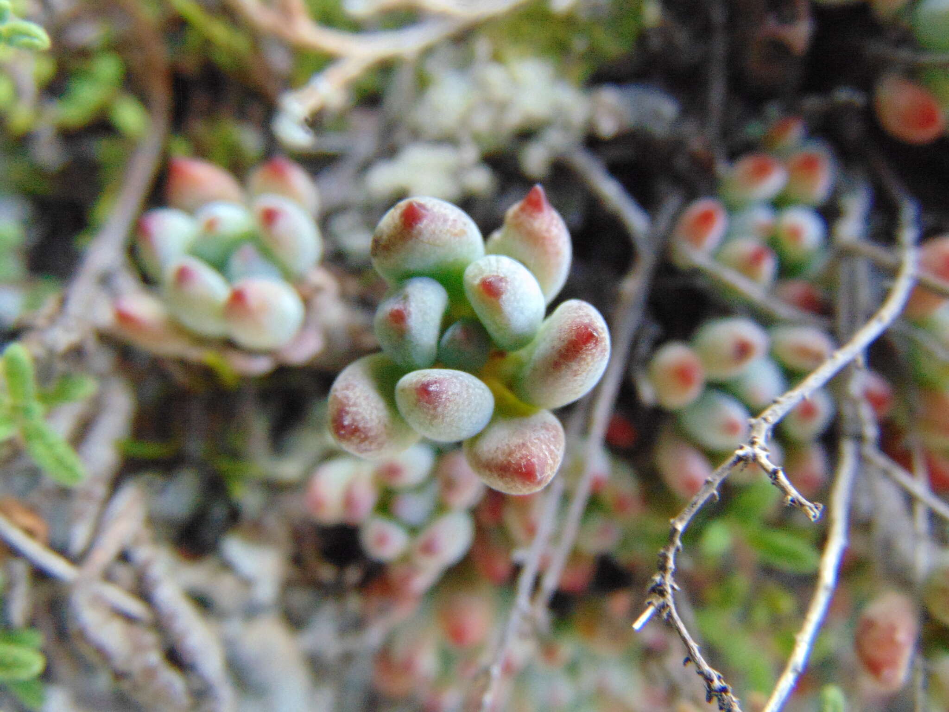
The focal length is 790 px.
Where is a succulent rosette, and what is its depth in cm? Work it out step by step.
Pixel: (471, 342)
Edge pixels: (471, 467), (534, 188)
Span in the image = sqrt((534 - 471)^2 + (467 - 188)^2) = 286 px
Physical span ≈ 2.6 cm
Depth = focal length * physical span / span in the image = 790 * 2.6 / 286 = 7.2 cm
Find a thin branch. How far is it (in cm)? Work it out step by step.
Pixel: (609, 393)
Edge pixels: (537, 617), (670, 195)
Span in the image = sqrt((670 - 537)^2 + (617 - 195)^2) = 442 px
Physical span ≈ 5.6 cm
Depth = focal length * physical span / span in the image = 790 * 5.6 / 442 = 10.0 cm
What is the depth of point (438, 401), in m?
0.068
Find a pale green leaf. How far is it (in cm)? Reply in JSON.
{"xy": [52, 453], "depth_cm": 9.2}
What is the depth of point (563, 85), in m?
0.121
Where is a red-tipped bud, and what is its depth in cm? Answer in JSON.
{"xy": [536, 241], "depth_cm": 7.6}
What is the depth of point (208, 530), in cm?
11.4
